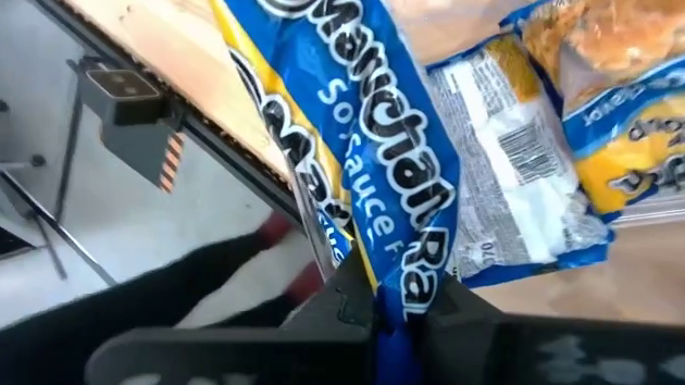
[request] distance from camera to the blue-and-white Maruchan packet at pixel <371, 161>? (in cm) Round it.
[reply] 7 centimetres
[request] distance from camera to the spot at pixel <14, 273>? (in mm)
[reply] 2311 millimetres
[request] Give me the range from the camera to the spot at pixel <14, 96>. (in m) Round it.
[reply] 1.89 metres
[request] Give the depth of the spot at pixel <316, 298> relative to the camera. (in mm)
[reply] 67 millimetres
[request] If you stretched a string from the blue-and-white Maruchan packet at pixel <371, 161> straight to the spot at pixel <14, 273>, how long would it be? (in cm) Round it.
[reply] 317 centimetres
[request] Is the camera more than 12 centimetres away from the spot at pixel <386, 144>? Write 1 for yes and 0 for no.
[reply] 0
